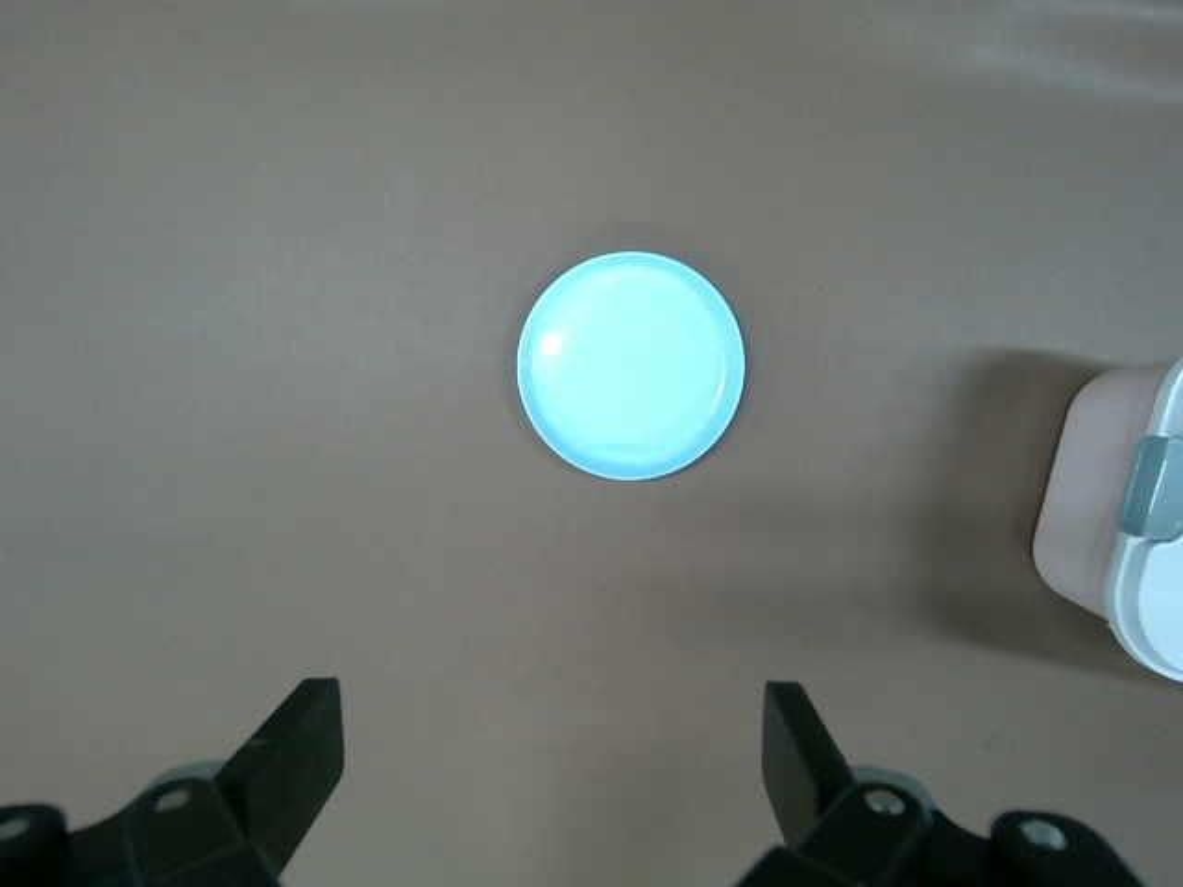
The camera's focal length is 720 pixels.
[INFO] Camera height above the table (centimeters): 61
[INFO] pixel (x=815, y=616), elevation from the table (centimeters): 0
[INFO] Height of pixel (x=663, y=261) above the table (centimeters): 2
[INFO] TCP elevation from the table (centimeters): 45
